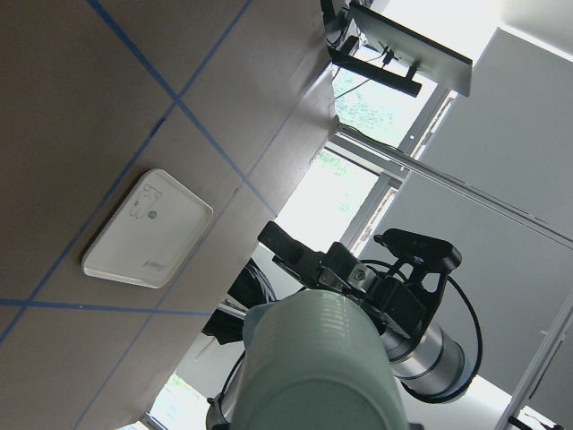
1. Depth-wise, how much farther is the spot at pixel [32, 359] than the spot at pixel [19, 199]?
181 millimetres.
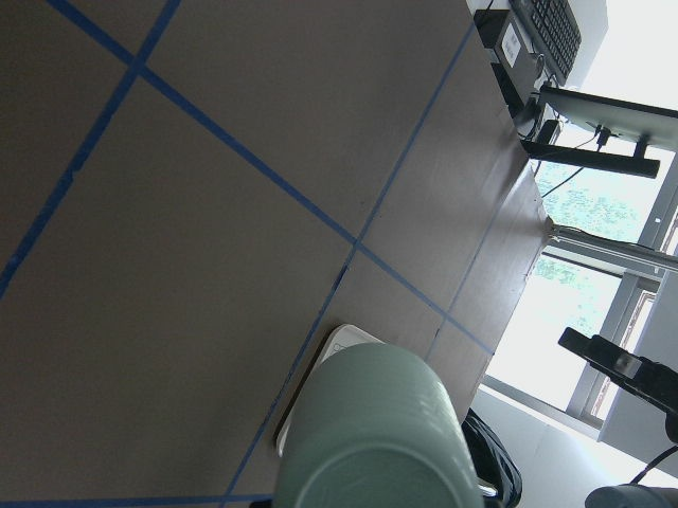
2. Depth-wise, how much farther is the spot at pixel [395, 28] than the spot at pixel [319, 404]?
447 millimetres.
